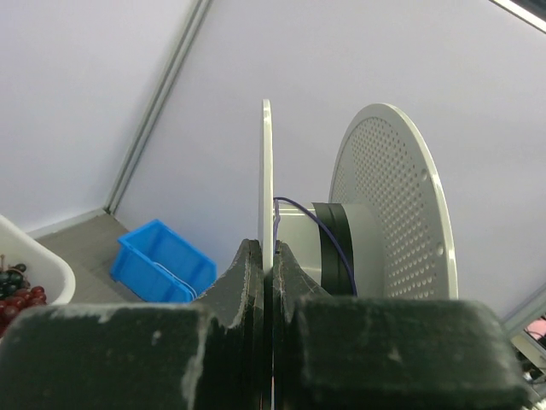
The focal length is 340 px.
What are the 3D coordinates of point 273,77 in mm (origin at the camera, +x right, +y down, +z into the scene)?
(-1, -309, 798)

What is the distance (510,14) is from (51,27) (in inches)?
32.87

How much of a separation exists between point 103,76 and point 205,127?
10.32 inches

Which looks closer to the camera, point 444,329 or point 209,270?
point 444,329

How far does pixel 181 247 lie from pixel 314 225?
767 mm

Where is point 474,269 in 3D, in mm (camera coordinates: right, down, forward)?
(471, 147, 778)

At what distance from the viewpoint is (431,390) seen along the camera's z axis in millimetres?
29

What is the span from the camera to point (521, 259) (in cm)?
74.7

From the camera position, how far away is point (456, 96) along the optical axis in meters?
0.701

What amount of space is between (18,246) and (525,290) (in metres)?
1.058

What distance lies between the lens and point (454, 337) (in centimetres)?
3.2

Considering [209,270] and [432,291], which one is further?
[209,270]

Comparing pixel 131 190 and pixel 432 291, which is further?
pixel 131 190

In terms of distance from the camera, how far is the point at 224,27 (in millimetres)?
801

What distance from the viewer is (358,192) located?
0.202m

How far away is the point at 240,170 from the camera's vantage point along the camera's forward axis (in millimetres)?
882

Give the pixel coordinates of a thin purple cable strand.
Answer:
[333, 237]

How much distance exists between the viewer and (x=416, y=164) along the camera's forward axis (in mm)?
140
